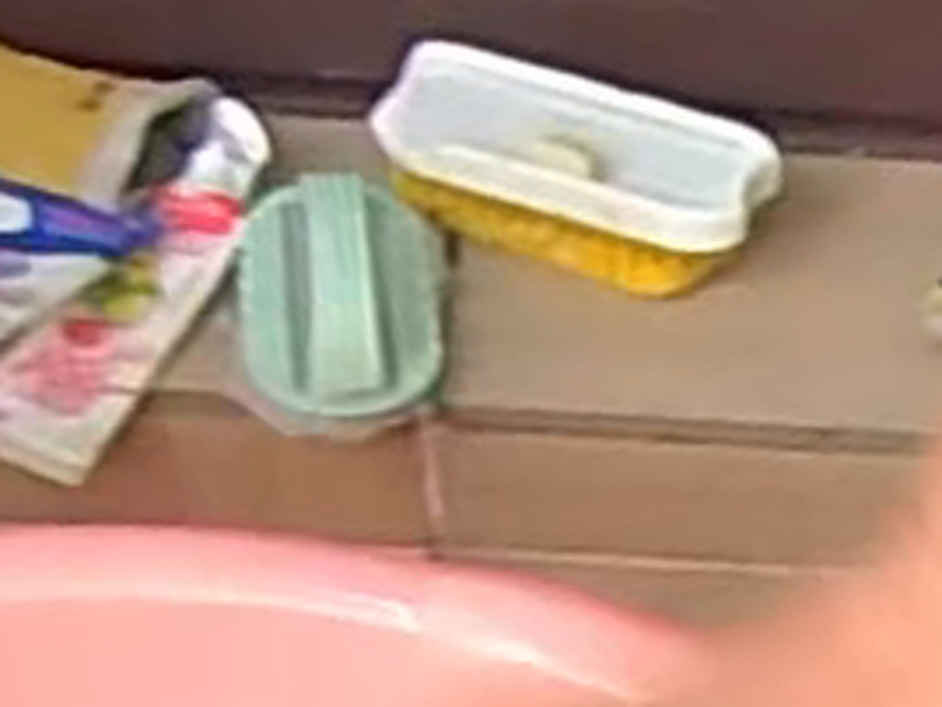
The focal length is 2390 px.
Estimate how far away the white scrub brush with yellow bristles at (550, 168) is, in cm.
79.4
